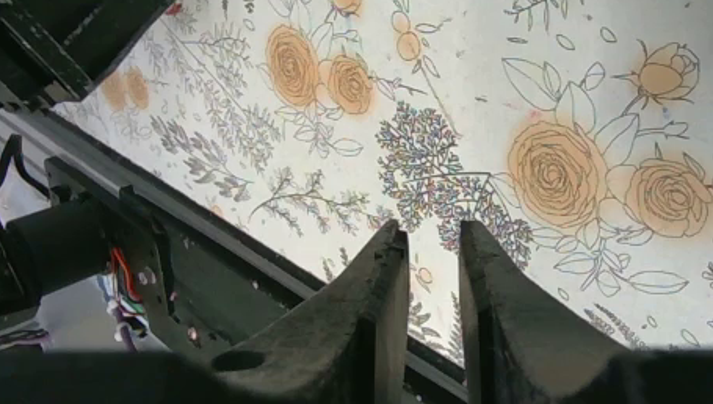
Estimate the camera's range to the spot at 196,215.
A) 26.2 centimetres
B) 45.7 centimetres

B

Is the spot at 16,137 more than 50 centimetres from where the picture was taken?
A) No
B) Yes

B

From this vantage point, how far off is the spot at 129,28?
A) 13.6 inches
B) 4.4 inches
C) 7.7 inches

A

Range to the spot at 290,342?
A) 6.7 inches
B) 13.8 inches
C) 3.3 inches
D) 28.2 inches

C

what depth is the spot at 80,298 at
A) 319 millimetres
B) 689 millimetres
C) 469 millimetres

B

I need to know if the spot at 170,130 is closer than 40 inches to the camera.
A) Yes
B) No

A

